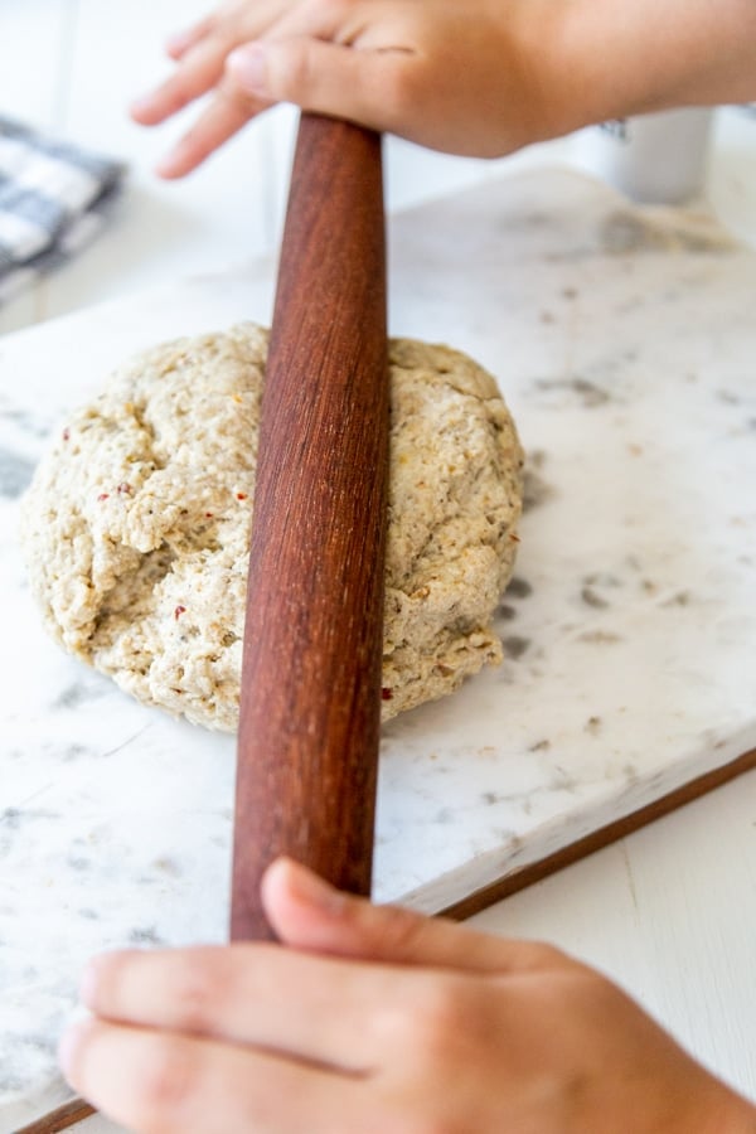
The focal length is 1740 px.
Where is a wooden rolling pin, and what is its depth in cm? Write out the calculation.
Location: (319, 536)
Endpoints: (269, 933), (338, 126)
Size in pixels = sqrt((338 - 269)**2 + (933 - 126)**2) = 810 px
True size ~ 26.5 cm
Depth = focal length * true size / size in pixels = 1740 * 26.5 / 810 = 56.9 cm
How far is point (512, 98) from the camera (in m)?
0.77
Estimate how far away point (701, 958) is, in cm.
59.9
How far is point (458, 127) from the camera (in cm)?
77.5
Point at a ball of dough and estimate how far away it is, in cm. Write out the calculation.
Location: (192, 524)
Endpoints: (25, 536), (517, 509)
Size in pixels = sqrt((517 - 25)**2 + (536 - 509)**2) = 493 px
True size ~ 17.6 cm
Depth = focal length * true size / size in pixels = 1740 * 17.6 / 493 = 62.1 cm
